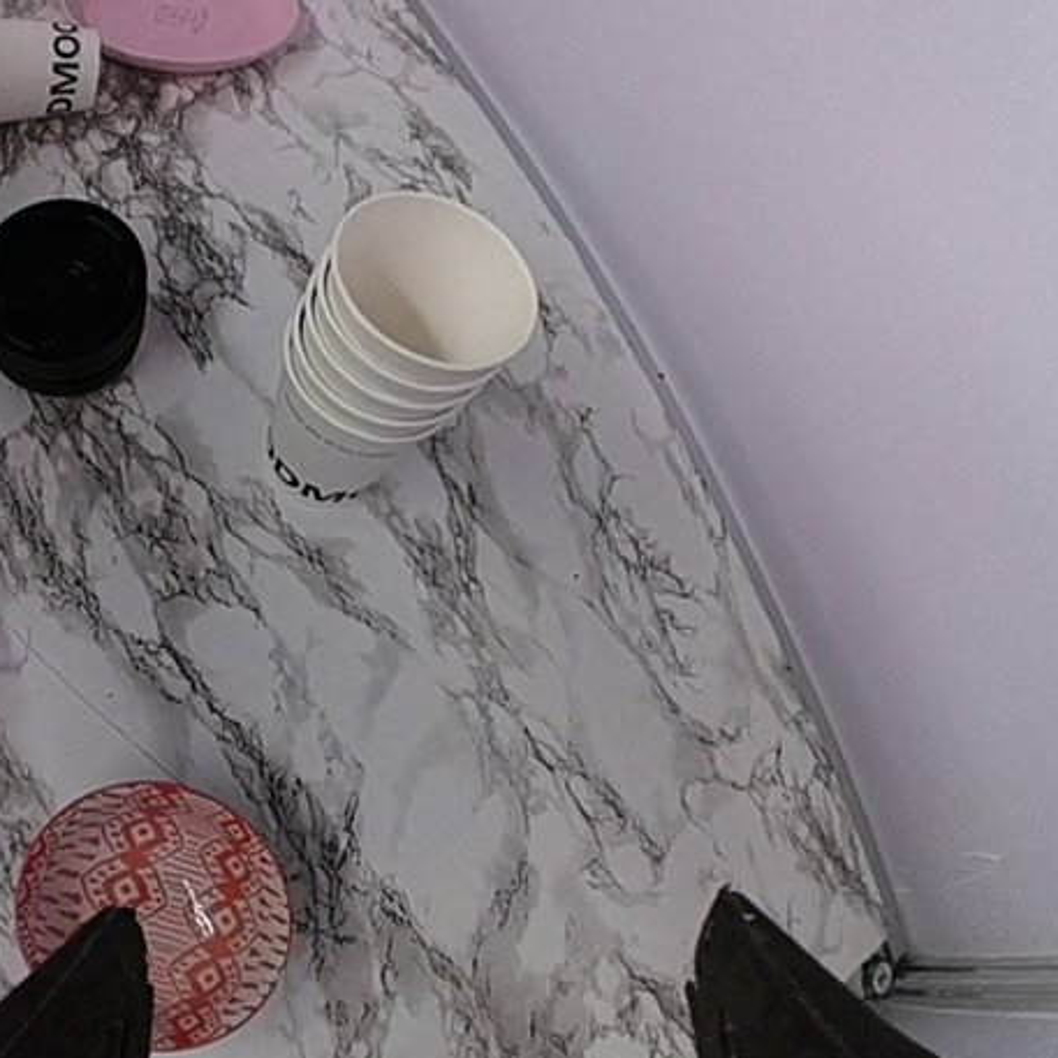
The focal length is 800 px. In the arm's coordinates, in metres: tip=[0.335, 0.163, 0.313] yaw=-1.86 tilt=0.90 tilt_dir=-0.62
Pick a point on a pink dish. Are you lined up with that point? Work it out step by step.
Pink dish: pixel (160, 850)
Where the gripper would land if it went straight down: (193, 878)
Error right in the image ≈ -0.016 m
Error up in the image ≈ 0.012 m
Image right, in the arm's axes = (cos(yaw), sin(yaw)) = (cos(-1.86), sin(-1.86)) = (-0.285, -0.958)
Image up, in the arm's axes = (-sin(yaw), cos(yaw)) = (0.958, -0.285)
Move = error right * image right + error up * image up = -0.016 * (-0.285, -0.958) + 0.012 * (0.958, -0.285) = (0.016, 0.012) m
Target = tip + move = (0.335, 0.163) + (0.016, 0.012) = (0.351, 0.175) m
Length of the move = sqrt(0.016^2 + 0.012^2) = 0.02000 m
Lined up (within 0.02 m)? 0.02000 >= 0.02, so no
